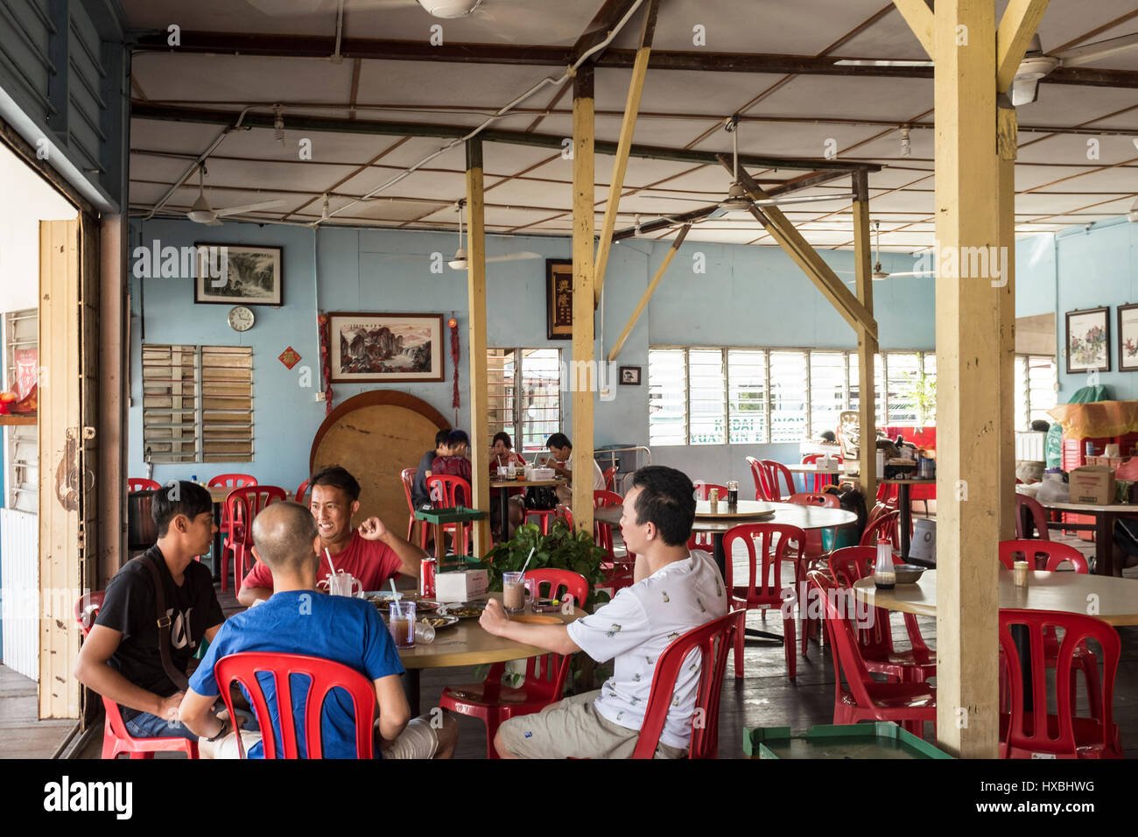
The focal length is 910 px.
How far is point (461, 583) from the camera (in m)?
3.805
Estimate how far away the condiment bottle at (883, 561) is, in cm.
390.0
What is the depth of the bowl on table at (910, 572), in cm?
399.4
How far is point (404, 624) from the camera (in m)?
3.160
